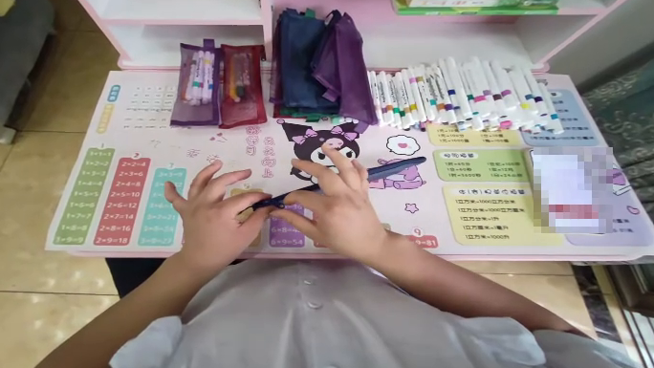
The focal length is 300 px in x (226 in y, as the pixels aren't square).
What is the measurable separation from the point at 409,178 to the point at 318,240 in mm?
224

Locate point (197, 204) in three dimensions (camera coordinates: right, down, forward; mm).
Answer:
(-132, 28, 285)

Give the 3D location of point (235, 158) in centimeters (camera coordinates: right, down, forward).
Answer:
(-14.1, -5.2, 43.4)

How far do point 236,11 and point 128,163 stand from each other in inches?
14.01

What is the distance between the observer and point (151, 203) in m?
0.386

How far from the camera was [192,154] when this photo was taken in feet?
1.389

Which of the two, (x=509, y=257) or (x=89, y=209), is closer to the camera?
(x=89, y=209)

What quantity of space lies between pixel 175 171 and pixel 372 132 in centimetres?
31.7

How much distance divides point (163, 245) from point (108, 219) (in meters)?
0.093

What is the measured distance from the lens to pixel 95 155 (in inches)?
15.63

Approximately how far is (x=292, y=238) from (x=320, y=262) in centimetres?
6.9

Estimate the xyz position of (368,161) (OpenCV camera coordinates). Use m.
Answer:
(0.060, -0.046, 0.467)

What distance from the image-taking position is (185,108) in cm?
43.8

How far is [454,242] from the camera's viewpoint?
0.434 metres

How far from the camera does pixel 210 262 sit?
0.282 metres

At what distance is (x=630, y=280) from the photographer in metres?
1.311

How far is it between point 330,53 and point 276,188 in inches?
11.43

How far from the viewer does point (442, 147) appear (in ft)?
1.621

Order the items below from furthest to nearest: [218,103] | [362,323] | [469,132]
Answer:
[469,132] > [218,103] > [362,323]

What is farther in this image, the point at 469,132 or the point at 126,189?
the point at 469,132

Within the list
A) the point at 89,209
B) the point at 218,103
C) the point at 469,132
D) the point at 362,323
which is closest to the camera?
the point at 362,323

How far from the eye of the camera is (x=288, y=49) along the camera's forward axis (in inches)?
17.71

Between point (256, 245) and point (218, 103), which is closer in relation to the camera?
point (256, 245)
